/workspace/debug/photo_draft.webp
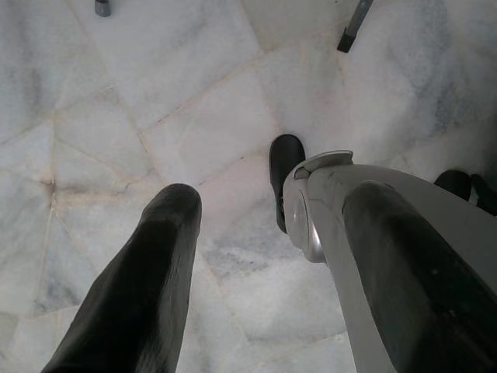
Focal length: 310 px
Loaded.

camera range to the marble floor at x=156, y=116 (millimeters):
595
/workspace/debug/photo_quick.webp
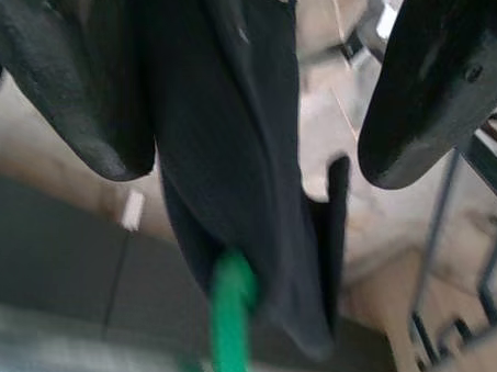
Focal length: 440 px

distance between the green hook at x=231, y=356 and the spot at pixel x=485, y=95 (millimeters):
55
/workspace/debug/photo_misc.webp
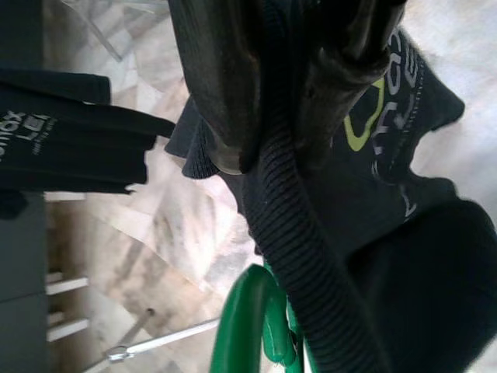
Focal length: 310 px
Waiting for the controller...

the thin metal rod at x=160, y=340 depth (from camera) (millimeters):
819
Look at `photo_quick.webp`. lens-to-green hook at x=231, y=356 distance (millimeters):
68
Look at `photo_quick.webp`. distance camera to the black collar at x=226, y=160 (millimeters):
81
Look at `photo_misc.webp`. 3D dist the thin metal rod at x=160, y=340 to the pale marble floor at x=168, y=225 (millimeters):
399
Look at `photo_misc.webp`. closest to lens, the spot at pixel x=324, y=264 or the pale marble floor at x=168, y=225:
spot at pixel x=324, y=264
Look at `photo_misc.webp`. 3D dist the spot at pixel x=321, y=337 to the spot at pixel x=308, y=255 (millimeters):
18
